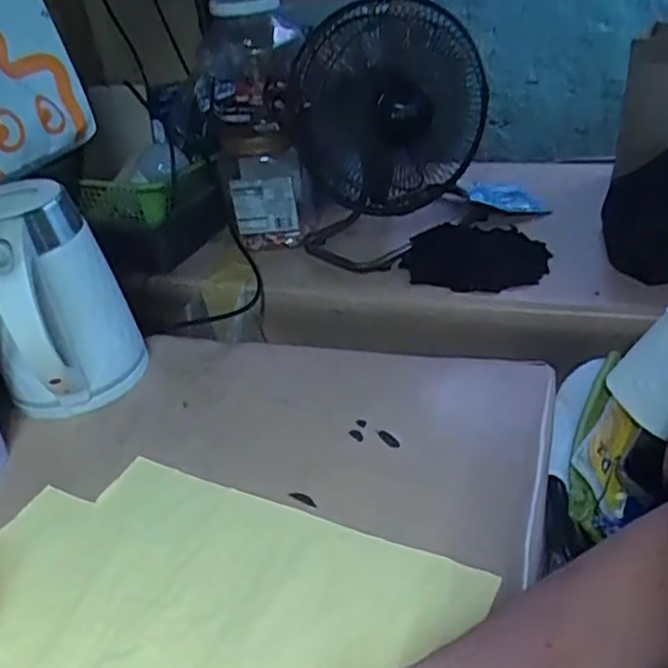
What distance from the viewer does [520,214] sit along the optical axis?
1.05 metres

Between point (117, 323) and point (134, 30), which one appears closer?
point (117, 323)

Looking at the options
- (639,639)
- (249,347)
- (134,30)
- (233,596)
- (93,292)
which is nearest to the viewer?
(639,639)

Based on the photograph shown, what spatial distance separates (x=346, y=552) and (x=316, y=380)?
0.864 feet

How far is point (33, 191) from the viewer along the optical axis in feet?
2.23

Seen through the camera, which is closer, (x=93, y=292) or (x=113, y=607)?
(x=113, y=607)

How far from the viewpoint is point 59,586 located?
1.712 feet

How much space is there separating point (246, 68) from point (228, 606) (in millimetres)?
752

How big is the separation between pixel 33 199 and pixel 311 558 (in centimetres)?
44.2

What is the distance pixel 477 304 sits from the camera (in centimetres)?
84.5

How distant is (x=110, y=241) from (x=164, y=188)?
16.3 cm

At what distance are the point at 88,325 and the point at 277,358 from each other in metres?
0.20

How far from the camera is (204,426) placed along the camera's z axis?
68.4cm

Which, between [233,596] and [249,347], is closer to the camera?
[233,596]

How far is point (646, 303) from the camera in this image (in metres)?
0.80

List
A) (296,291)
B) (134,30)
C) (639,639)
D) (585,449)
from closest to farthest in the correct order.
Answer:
(639,639), (585,449), (296,291), (134,30)

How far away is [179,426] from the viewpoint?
2.254 ft

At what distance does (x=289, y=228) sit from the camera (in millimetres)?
1031

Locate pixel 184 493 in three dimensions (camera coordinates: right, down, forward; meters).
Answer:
(-0.131, 0.139, 0.589)

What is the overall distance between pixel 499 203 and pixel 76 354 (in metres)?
0.69

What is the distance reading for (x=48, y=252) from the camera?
654 mm

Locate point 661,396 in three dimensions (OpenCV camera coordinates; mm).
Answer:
(325, 62, 665)

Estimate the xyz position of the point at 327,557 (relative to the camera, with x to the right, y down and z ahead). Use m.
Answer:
(-0.005, 0.170, 0.508)
